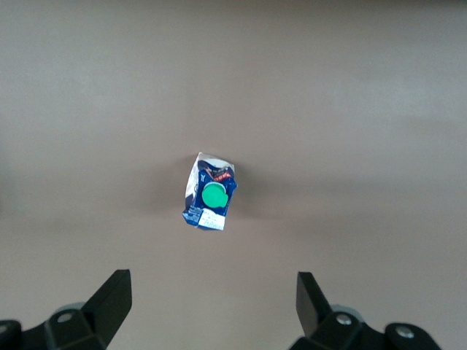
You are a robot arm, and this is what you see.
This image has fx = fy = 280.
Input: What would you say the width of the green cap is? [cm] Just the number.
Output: 3.1
